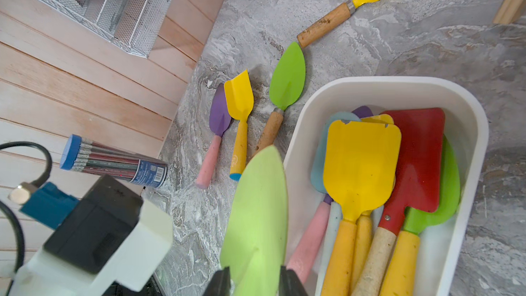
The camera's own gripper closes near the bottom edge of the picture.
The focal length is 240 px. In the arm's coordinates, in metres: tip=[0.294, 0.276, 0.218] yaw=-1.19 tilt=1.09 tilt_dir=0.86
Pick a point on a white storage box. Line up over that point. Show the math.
White storage box: at (389, 80)
Spot straight below the gripper: (384, 274)
Offset right in the picture ~ 0.046 m
Offset up in the picture ~ 0.154 m
Picture right, in the arm's axes = (cos(yaw), sin(yaw)) = (cos(-1.19), sin(-1.19)) = (0.372, -0.928)
Picture up, in the arm's axes = (-sin(yaw), cos(yaw)) = (0.928, 0.372)
Move = offset right * picture right + offset up * picture up = 0.046 * (0.372, -0.928) + 0.154 * (0.928, 0.372) = (0.160, 0.015) m
Goal = tip + move = (0.294, 0.276) + (0.160, 0.015) = (0.454, 0.291) m
Distance to move = sqrt(0.160**2 + 0.015**2) = 0.161 m
Lined up to begin with (within 0.02 m)? 0.161 >= 0.02, so no
